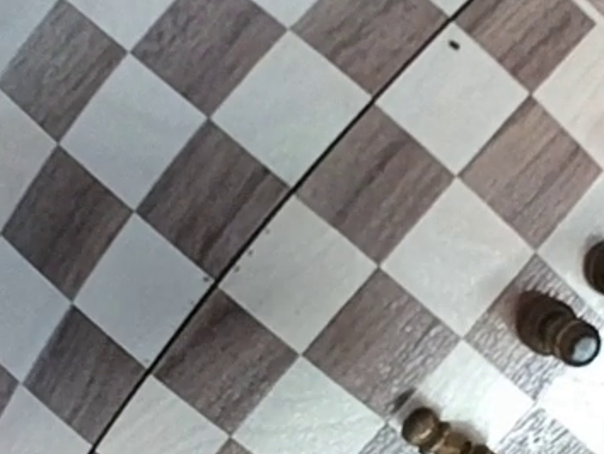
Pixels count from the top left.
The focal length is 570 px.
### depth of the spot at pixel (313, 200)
5.7 in

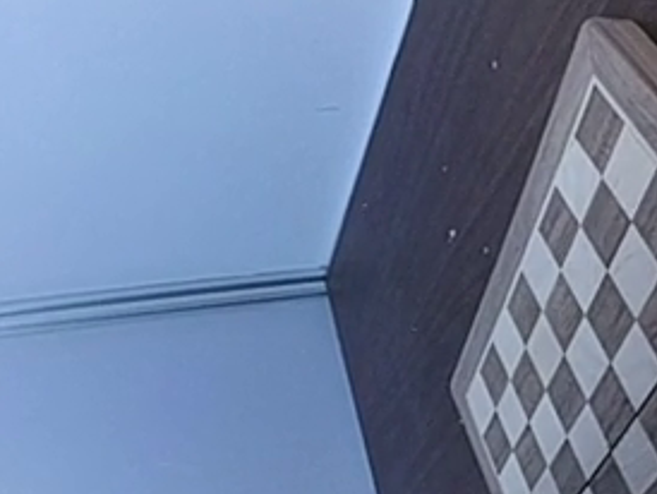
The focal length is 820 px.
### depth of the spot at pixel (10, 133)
27.9 in

